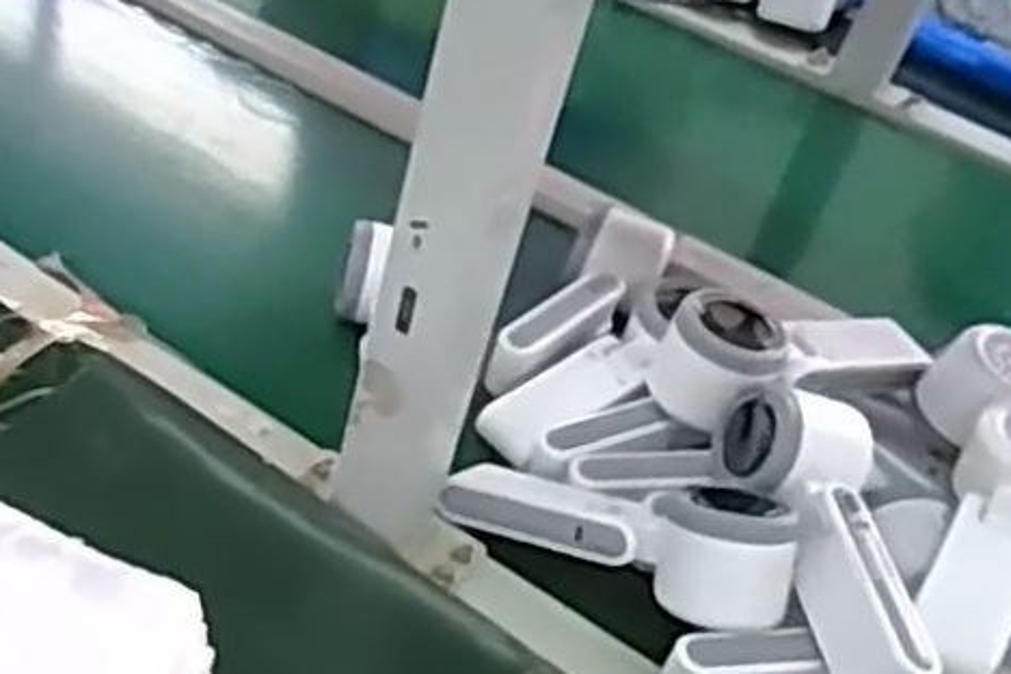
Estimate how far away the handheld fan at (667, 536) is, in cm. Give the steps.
Edge pixels: (442, 513), (797, 552)
Actual span: about 16.9 cm
Apparent span = sqrt((797 - 442)^2 + (552 - 513)^2) = 357 px
Focal length: about 1340 px
Depth = focal length * actual span / apparent span = 1340 * 16.9 / 357 = 63.4 cm
